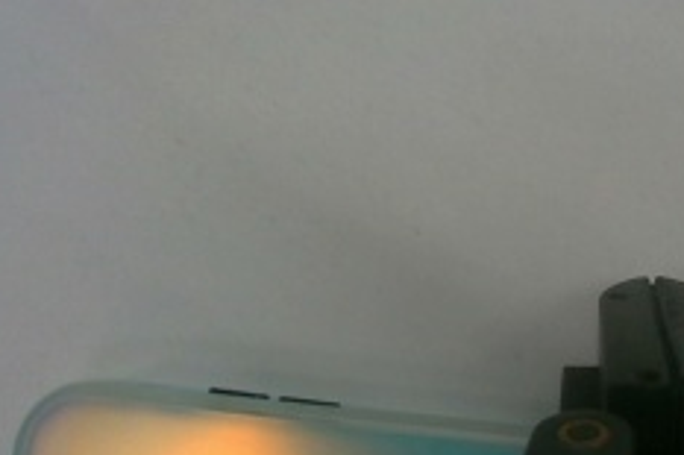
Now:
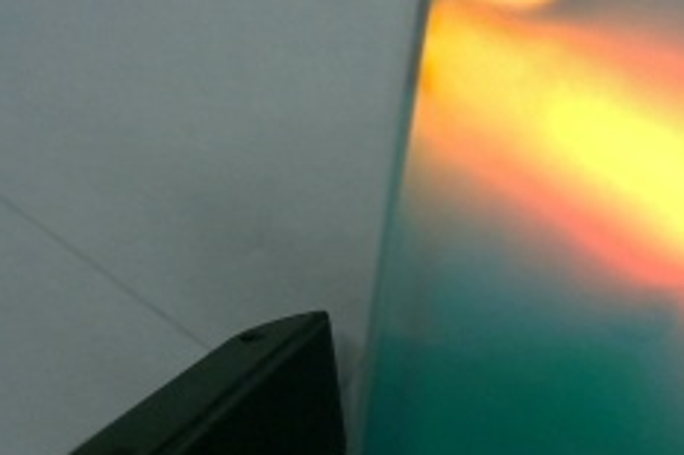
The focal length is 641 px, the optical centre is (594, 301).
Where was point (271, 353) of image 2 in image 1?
on the gripper
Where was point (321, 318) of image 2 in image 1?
on the gripper
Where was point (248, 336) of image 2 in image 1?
on the gripper
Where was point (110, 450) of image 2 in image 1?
on the gripper
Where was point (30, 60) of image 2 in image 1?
out of view
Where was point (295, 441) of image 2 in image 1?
on the gripper
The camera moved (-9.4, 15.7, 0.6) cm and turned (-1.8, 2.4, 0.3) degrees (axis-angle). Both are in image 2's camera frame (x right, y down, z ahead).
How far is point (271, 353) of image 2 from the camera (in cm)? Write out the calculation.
In image 1: it moves with the camera, so can't triangulate
Estimated depth ≈ 7.2 cm
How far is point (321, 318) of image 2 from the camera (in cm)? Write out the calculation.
In image 1: it moves with the camera, so can't triangulate
Estimated depth ≈ 8.2 cm
